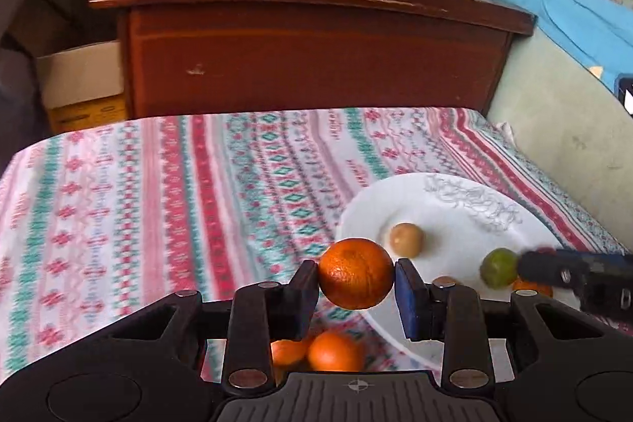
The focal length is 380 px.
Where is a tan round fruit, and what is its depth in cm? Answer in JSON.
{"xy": [405, 236], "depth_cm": 26.8}
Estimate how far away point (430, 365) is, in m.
0.198
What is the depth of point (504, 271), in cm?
25.5
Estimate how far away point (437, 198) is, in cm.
34.0
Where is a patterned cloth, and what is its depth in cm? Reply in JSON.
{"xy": [98, 222], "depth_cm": 24.2}
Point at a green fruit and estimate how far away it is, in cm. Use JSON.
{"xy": [498, 270], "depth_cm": 25.6}
